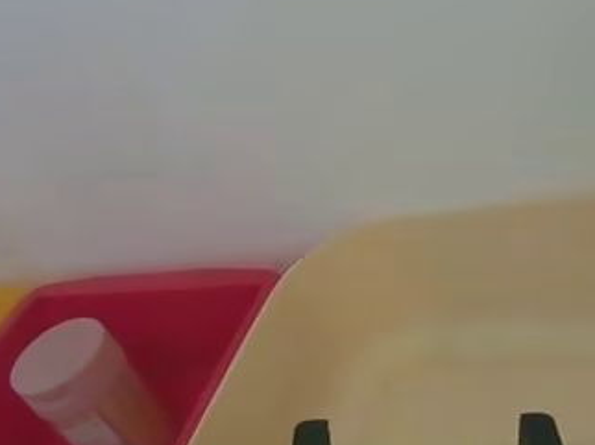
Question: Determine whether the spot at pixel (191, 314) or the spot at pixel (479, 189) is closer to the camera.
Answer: The spot at pixel (479, 189)

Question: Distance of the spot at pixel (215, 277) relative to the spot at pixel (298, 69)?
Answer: 12.7cm

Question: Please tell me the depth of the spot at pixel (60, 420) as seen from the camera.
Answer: 36.2cm

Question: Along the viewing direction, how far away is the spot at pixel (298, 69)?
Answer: 33.4cm

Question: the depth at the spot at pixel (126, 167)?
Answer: 41.5cm

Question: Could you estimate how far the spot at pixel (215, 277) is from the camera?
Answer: 40.0cm

